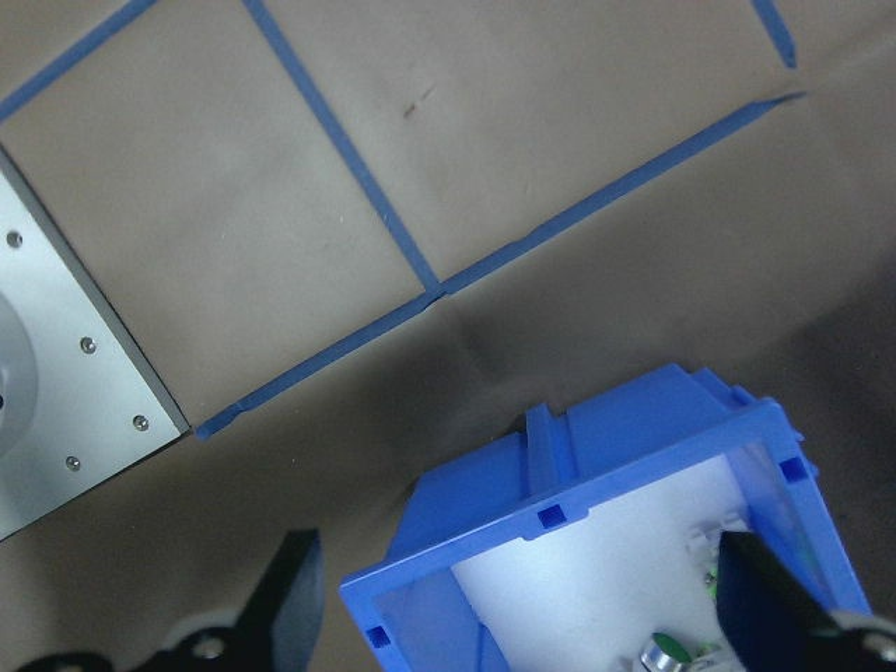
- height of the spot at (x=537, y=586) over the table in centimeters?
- 1.7 centimetres
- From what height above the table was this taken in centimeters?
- 39.5 centimetres
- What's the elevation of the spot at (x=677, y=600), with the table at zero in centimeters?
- 1.9 centimetres
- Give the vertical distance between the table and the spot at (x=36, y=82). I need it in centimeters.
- 0.0 centimetres
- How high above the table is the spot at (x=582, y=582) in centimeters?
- 1.7 centimetres
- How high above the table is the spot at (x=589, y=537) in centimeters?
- 1.6 centimetres
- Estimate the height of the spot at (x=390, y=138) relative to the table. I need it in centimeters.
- 0.0 centimetres
